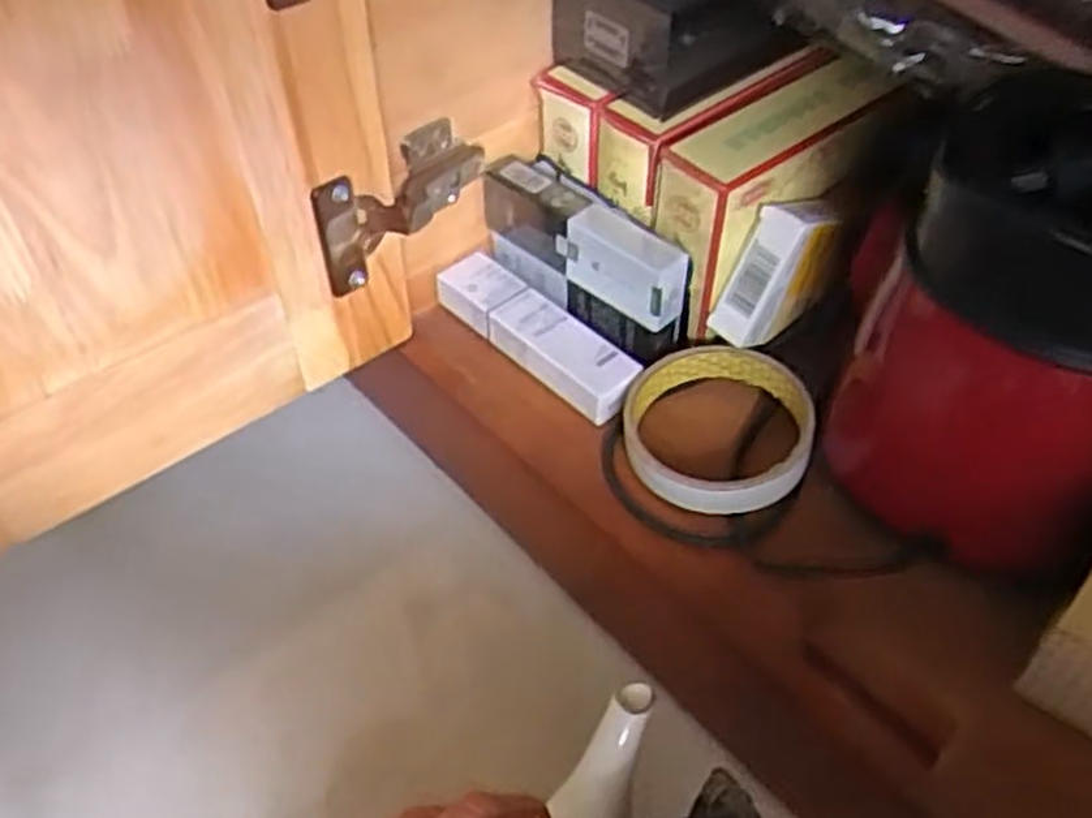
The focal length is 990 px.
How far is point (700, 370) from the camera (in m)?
0.443
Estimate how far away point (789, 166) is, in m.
0.463
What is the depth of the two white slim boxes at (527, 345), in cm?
50.5
